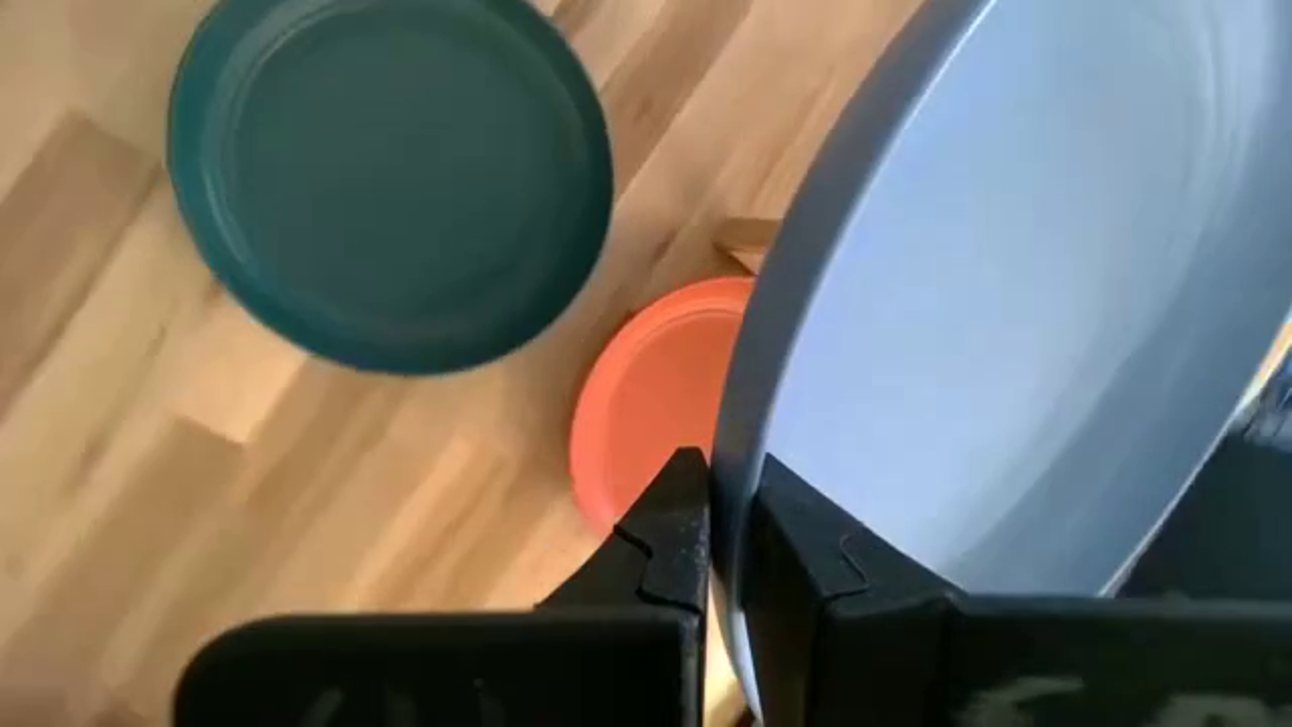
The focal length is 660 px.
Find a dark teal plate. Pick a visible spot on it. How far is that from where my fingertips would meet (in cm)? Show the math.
Where the fingertips would meet: pixel (721, 475), depth ≈ 10.9 cm
Dark teal plate: pixel (392, 178), depth ≈ 32.5 cm
Ahead = object depth - fingertip depth = 32.5 - 10.9 = 21.6 cm
Right of the fingertips ≈ -14.3 cm
Down from the fingertips ≈ -11.1 cm
Total distance = sqrt(ahead^2 + right^2 + down^2) = sqrt(21.6^2 + (-14.3)^2 + (-11.1)^2) = 28.2 cm
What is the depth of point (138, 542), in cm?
32.4
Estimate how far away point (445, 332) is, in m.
0.344
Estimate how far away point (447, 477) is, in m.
0.382
